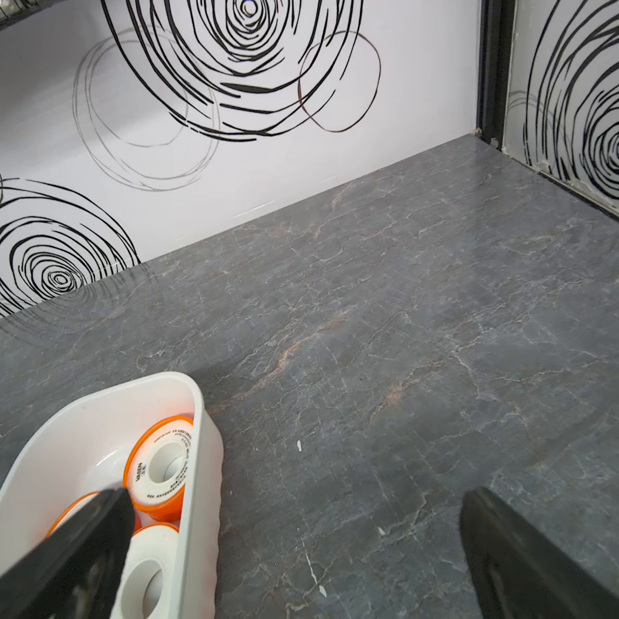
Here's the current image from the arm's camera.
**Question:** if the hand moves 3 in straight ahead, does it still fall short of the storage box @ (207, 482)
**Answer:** Yep

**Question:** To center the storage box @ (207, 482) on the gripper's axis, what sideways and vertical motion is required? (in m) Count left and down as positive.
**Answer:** (+0.061, +0.116)

